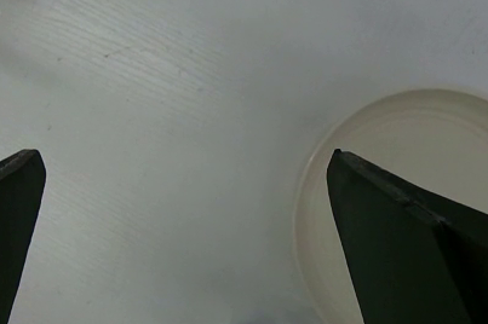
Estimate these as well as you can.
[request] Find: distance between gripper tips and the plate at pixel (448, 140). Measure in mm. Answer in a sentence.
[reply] The distance from the fingertips to the plate at pixel (448, 140) is 280 mm.
